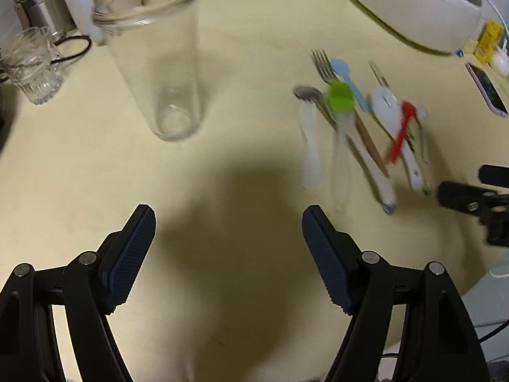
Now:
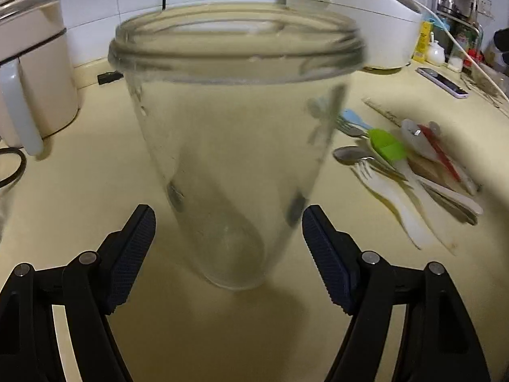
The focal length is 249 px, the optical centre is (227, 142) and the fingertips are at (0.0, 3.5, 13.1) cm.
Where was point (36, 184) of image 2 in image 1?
[93, 61]
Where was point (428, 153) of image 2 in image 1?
[390, 126]
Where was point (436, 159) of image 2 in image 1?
[394, 136]
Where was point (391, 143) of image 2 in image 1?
[343, 96]
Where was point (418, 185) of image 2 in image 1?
[347, 142]
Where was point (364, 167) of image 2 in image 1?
[310, 105]
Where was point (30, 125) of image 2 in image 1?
[97, 23]
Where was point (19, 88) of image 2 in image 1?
[91, 0]
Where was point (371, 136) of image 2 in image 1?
[333, 85]
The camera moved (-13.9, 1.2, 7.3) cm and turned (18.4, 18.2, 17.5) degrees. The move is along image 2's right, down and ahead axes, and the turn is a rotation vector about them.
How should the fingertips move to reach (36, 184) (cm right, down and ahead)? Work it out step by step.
In image 1: (93, 61)
Lens distortion: too large to triangulate
Depth ≈ 21.9 cm
Right of the camera ≈ -21.8 cm
Down from the camera ≈ 4.8 cm
From the fingertips = (right, down, depth) − fingertips = (-21.8, 4.8, 21.9) − (0.0, 3.5, 13.1) = (-21.8, 1.3, 8.8) cm
If I closed now, would that point be between the fingertips? no
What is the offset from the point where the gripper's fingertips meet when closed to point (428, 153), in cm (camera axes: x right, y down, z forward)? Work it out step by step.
In image 1: (390, 126)
Lens distortion: too large to triangulate
Depth ≈ 23.0 cm
Right of the camera ≈ 24.6 cm
Down from the camera ≈ 1.3 cm
From the fingertips = (right, down, depth) − fingertips = (24.6, 1.3, 23.0) − (0.0, 3.5, 13.1) = (24.6, -2.2, 9.9) cm
If I closed now, would that point be between the fingertips? no
